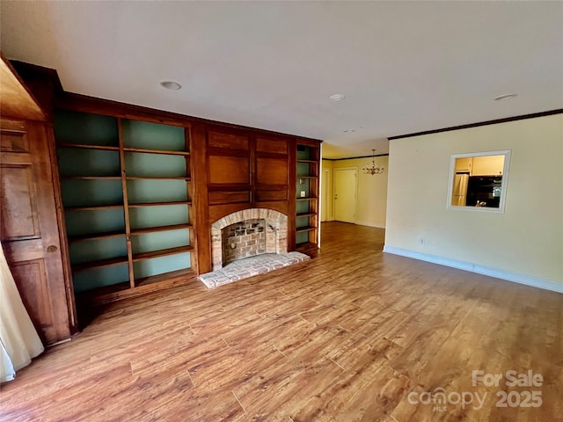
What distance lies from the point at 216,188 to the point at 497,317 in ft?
13.1

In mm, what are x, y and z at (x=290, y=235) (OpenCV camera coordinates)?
(194, 509, 4945)

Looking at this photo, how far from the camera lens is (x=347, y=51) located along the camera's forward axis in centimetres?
173

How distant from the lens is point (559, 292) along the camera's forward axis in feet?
10.7

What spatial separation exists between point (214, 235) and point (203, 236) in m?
0.18

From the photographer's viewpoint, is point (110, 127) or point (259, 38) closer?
point (259, 38)

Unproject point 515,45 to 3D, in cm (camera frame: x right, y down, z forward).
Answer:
(165, -117, 166)

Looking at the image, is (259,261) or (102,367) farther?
(259,261)

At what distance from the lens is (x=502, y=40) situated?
1598 mm

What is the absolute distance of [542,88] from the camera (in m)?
2.42

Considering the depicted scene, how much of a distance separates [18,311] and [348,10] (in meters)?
3.33

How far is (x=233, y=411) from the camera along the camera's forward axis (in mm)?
1583

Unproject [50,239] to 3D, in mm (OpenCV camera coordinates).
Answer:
(-2128, 263, 2168)

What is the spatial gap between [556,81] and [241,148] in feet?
12.3

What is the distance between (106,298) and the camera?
9.78 feet

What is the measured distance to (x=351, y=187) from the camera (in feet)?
28.8

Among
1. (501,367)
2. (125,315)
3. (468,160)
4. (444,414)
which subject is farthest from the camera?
(468,160)

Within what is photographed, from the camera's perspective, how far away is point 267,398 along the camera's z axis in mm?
1676

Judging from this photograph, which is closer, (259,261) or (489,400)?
(489,400)

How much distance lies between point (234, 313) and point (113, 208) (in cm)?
207

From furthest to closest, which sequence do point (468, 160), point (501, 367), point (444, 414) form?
point (468, 160)
point (501, 367)
point (444, 414)

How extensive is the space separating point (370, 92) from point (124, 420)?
341 cm

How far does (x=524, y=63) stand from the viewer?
75.0 inches
